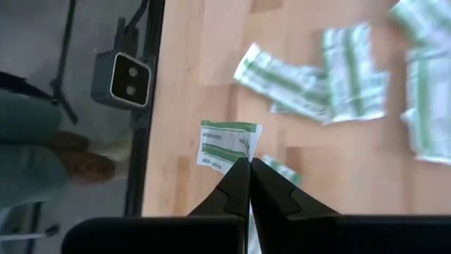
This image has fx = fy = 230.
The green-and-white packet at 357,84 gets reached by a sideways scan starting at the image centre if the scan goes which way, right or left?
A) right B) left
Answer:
A
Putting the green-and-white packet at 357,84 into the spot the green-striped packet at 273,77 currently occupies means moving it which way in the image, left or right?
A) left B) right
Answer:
A
